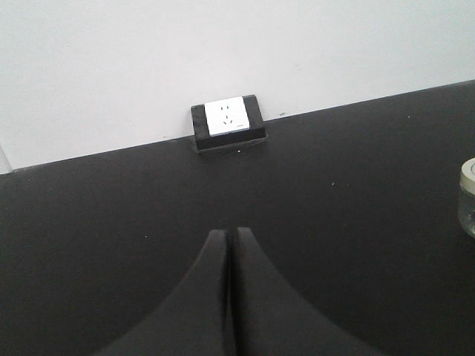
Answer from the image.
1. What distance lies between the jar and the tips of the gripper? A rough figure will do.
around 372 mm
